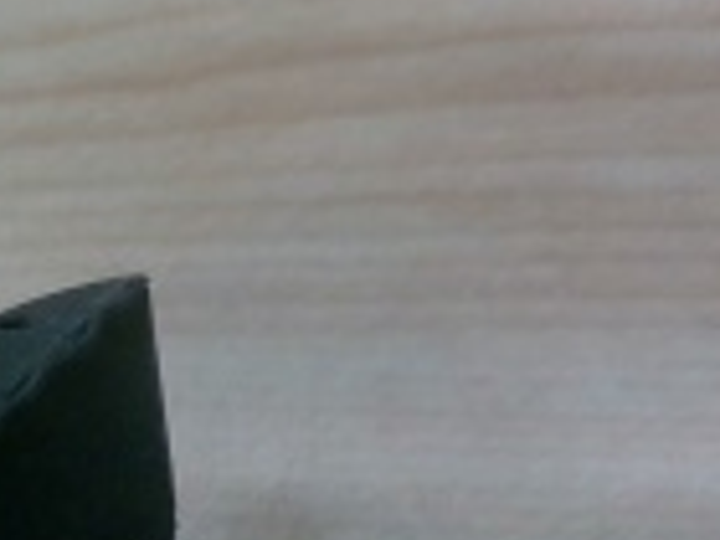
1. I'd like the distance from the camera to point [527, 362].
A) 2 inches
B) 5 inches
B)
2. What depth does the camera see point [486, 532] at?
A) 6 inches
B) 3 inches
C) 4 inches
C)
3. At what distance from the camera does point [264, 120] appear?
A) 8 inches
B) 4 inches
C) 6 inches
C)
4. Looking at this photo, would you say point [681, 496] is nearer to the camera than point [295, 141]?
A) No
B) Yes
B)
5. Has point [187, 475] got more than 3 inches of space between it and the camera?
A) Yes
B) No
A)
